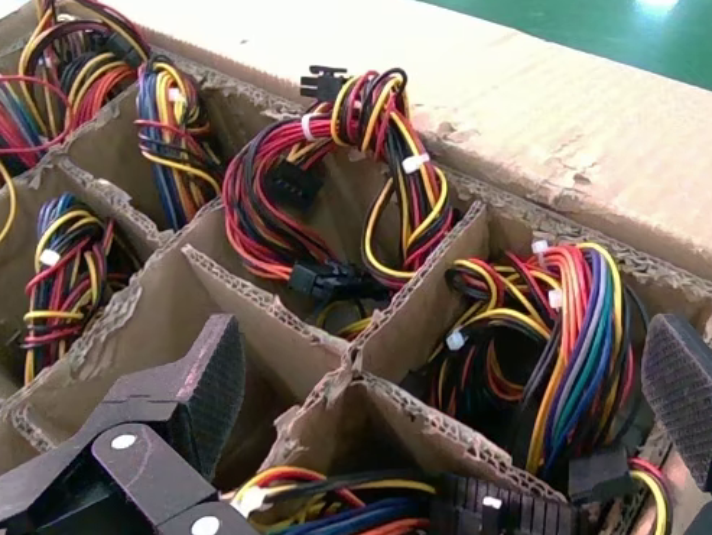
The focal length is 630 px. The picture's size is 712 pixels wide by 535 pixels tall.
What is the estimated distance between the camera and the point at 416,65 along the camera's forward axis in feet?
0.972

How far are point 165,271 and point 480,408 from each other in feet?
0.448

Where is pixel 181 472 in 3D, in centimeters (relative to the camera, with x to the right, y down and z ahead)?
(-2.5, 3.0, 9.2)

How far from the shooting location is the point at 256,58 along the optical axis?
0.973 feet

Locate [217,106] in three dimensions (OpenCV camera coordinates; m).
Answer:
(-0.067, -0.078, 0.317)

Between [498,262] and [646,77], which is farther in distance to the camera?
[646,77]

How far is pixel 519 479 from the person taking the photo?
17.5cm

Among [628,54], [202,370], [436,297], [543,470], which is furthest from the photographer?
[628,54]

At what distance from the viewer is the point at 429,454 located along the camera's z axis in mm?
199

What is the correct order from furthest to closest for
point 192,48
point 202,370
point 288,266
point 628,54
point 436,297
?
1. point 628,54
2. point 192,48
3. point 288,266
4. point 436,297
5. point 202,370

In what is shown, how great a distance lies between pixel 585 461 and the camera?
0.557 feet

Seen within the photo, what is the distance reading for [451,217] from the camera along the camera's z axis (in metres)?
0.228

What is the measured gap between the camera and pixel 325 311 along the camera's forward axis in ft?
0.852

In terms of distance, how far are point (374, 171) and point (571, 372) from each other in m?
0.130

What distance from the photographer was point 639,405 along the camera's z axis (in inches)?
6.94

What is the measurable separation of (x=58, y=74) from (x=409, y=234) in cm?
21.0

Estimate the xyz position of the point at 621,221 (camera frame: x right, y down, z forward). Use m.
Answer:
(0.090, -0.015, 0.208)

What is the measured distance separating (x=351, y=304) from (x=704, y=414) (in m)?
0.170

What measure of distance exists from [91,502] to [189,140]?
0.650ft

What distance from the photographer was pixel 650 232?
203 mm

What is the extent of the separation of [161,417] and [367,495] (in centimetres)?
10.5

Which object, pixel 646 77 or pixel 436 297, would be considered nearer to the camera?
pixel 436 297

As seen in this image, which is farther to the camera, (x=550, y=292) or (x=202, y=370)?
(x=550, y=292)
